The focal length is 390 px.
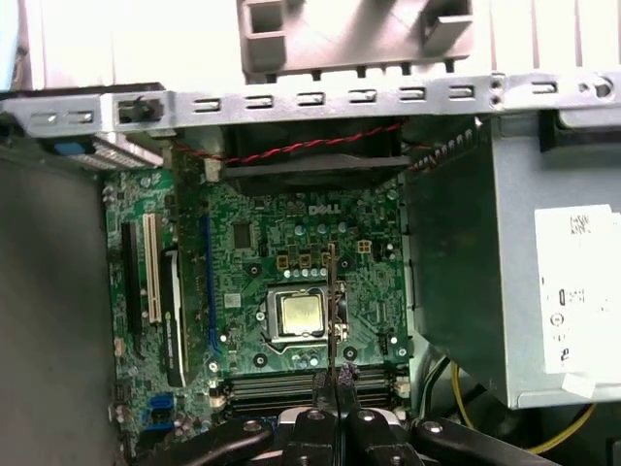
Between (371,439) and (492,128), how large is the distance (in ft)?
0.494

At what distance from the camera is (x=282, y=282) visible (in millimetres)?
320

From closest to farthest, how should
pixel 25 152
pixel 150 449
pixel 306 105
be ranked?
pixel 306 105, pixel 25 152, pixel 150 449

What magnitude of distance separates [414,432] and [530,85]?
15.2cm

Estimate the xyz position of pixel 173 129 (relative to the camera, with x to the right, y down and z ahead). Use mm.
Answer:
(-60, -48, 168)

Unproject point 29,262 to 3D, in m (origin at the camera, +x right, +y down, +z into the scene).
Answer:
(-0.170, 0.015, 0.232)

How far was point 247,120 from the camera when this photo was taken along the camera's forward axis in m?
0.162

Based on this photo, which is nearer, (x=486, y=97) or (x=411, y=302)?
(x=486, y=97)

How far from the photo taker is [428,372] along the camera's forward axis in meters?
0.328

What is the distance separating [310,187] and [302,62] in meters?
0.135

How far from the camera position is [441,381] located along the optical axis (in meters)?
0.334

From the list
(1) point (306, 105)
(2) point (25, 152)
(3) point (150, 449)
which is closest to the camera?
(1) point (306, 105)

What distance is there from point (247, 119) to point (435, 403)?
0.292 metres

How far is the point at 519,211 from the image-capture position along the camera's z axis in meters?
0.181

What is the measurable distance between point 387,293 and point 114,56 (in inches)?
12.20

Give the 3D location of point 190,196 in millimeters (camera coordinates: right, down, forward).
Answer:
(-85, -30, 275)

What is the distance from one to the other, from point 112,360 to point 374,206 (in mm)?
251

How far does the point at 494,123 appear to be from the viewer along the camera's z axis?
18.1 cm

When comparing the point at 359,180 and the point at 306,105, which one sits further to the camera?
the point at 359,180

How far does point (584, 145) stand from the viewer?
0.570 ft

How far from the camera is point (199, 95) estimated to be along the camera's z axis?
0.529 feet

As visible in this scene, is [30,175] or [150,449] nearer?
[30,175]

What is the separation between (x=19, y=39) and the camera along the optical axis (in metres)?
0.304
